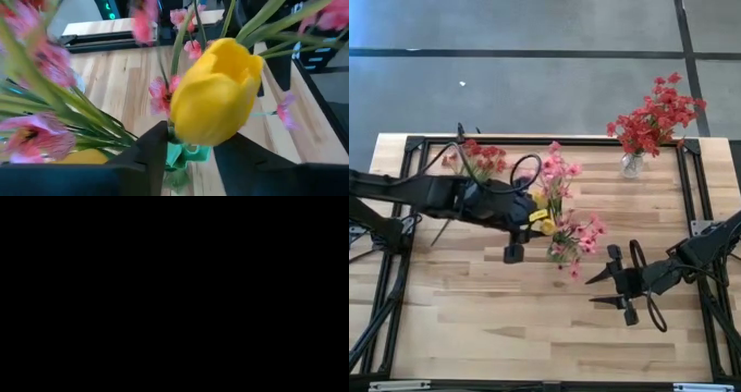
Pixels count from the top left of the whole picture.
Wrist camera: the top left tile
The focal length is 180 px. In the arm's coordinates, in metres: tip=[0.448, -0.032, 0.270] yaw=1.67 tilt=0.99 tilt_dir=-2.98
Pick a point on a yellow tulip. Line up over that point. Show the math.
Yellow tulip: at (218, 98)
Spot straight below the gripper: (191, 130)
Offset right in the picture ~ 0.011 m
Offset up in the picture ~ -0.010 m (as if seen from straight overhead; perspective puts the point's pixel above the landing spot)
Picture right, in the arm's axes = (cos(yaw), sin(yaw)) = (cos(1.67), sin(1.67)) = (-0.099, 0.995)
Picture up, in the arm's axes = (-sin(yaw), cos(yaw)) = (-0.995, -0.099)
Move = offset right * picture right + offset up * picture up = 0.011 * (-0.099, 0.995) + (-0.010) * (-0.995, -0.099) = (0.009, 0.012) m
New position = tip + move = (0.448, -0.032) + (0.009, 0.012) = (0.457, -0.020) m
Length of the move = sqrt(0.009**2 + 0.012**2) = 0.015 m
Lined up before moving (within 0.02 m)? 0.015 < 0.02, so yes
